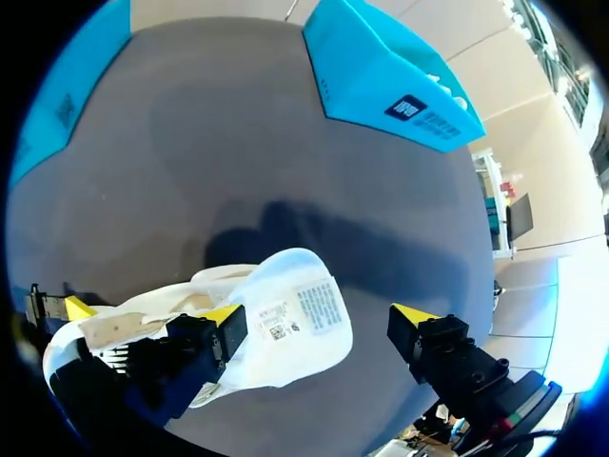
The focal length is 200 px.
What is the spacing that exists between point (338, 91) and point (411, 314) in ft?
0.879

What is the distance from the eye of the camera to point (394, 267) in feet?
0.902

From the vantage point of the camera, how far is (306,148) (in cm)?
23.5

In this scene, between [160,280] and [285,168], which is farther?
[285,168]

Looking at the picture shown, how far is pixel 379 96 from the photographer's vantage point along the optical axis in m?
0.214

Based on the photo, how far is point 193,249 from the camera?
16.6 centimetres

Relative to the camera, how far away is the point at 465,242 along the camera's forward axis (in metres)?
0.407

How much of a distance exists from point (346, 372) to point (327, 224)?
199 mm

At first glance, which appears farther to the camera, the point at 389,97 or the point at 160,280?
the point at 389,97

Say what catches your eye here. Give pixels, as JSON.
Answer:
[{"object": "tongue", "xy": [296, 286]}]

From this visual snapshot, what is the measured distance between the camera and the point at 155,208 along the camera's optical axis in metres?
0.150

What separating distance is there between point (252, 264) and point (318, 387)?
17.7 centimetres

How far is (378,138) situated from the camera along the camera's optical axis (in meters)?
0.299

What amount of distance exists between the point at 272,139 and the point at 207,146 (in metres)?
0.077

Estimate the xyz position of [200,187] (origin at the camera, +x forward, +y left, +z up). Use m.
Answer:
(0.175, 0.119, 0.048)

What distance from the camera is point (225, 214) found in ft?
0.604

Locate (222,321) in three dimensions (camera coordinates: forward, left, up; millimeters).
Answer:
(78, 44, -40)

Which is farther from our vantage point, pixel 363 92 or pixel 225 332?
pixel 363 92
